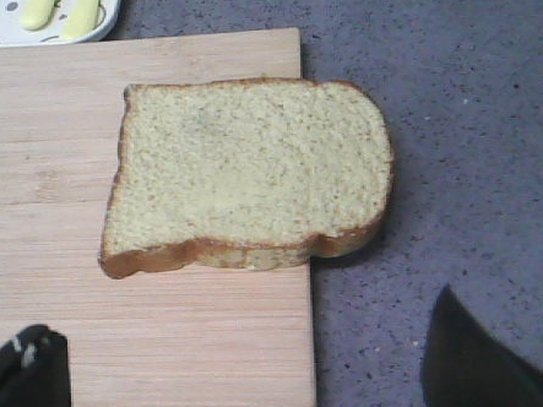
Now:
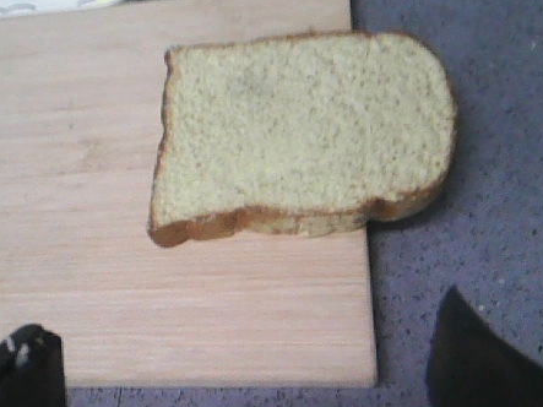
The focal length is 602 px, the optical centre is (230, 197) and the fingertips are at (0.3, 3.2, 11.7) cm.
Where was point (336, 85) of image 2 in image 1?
[284, 127]
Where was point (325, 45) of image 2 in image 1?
[275, 91]
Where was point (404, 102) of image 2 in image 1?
[347, 146]
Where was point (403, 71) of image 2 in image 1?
[346, 118]
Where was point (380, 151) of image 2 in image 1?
[323, 190]
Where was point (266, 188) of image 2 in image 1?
[215, 221]
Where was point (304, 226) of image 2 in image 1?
[251, 259]
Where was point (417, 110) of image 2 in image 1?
[358, 154]
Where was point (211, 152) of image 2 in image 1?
[164, 186]
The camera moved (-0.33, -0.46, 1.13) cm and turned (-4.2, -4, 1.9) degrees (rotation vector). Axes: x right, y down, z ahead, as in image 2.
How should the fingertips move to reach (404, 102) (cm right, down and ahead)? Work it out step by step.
Match in image 1: (347, 146)
Lens distortion: small
Corrected for the turn = (347, 146) rotated by (4.2, 4, -1.9) degrees = (390, 95)
Disparity in x = 390 - 404 = -14 px
Pixels from centre = 390 - 230 = 160 px
Depth = (focal length * move right - pixels from centre * move ahead) / disparity = (602 * (-0.33) - 160 * 1.13) / (-14) = (-198.66 - 180.8) / (-14) = -379.46 / (-14) = 27.1 cm
Right of the camera = (x - centre x) * depth / focal length = (404 - 230) * 27.1 / 602 = 7.8 cm
Down from the camera = (y - centre y) * depth / focal length = (102 - 197) * 27.1 / 602 = -4.3 cm
From the fingertips = (right, down, depth) - fingertips = (7.8, -4.3, 27.1) - (0.3, 3.2, 11.7) = (7.5, -7.5, 15.4) cm
Between the fingers? no
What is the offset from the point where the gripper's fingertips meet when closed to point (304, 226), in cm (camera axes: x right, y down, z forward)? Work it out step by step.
Match in image 1: (251, 259)
Lens distortion: small, but the point shifts too little to triangulate reliably
Estimated depth ≈ 26.9 cm
Right of the camera = (x - centre x) * depth / focal length = (304 - 230) * 26.9 / 602 = 3.3 cm
Down from the camera = (y - centre y) * depth / focal length = (226 - 197) * 26.9 / 602 = 1.3 cm
From the fingertips = (right, down, depth) - fingertips = (3.3, 1.3, 26.9) - (0.3, 3.2, 11.7) = (3.0, -1.9, 15.2) cm
Between the fingers? no
